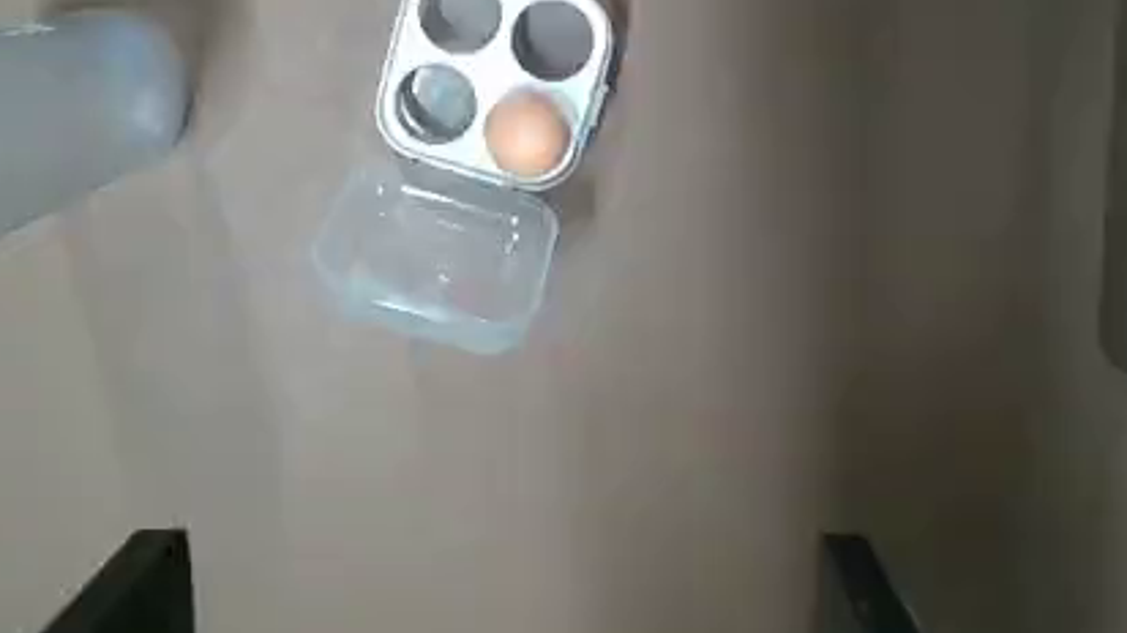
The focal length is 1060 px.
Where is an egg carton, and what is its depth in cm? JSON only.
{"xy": [487, 28], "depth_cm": 52.9}
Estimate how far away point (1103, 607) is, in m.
0.614
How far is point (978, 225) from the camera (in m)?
0.564
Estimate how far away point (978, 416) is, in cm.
58.8
